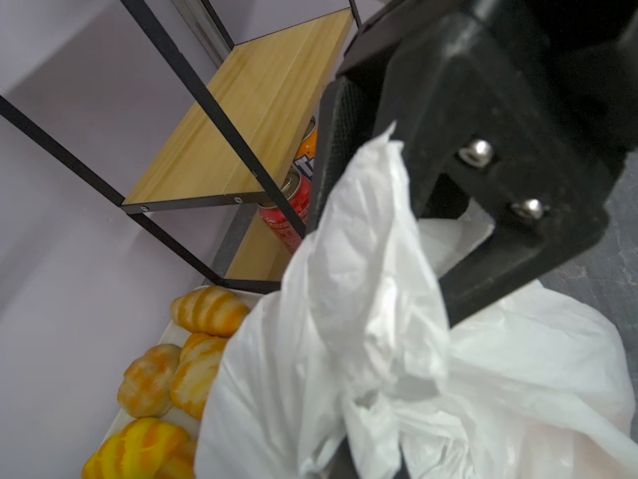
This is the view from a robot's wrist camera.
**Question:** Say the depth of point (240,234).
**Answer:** about 56.3 cm

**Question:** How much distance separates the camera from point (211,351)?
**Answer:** about 39.9 cm

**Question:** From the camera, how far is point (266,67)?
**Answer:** about 42.8 cm

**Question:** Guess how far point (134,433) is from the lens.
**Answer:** about 39.0 cm

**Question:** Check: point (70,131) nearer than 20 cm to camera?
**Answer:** no

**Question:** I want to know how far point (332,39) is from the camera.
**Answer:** about 39.2 cm

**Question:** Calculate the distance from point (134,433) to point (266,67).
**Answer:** about 42.0 cm

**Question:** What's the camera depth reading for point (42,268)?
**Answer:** about 42.4 cm

